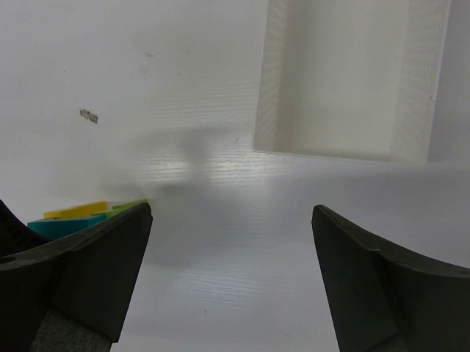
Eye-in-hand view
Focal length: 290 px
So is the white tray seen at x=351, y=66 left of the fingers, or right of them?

Right

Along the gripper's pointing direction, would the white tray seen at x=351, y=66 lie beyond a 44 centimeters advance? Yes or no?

No

